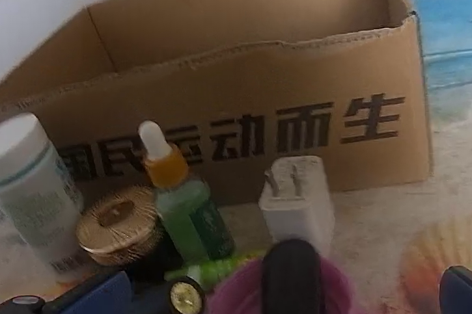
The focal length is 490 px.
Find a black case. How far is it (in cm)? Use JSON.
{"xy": [293, 297], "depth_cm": 21.1}
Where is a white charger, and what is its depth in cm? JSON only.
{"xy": [297, 209], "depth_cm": 22.8}
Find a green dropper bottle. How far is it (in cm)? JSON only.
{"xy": [182, 205], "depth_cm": 24.1}
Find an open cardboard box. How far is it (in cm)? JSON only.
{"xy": [239, 108], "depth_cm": 26.0}
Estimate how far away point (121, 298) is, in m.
0.12
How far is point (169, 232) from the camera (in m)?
0.25
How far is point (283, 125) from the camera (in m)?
0.27
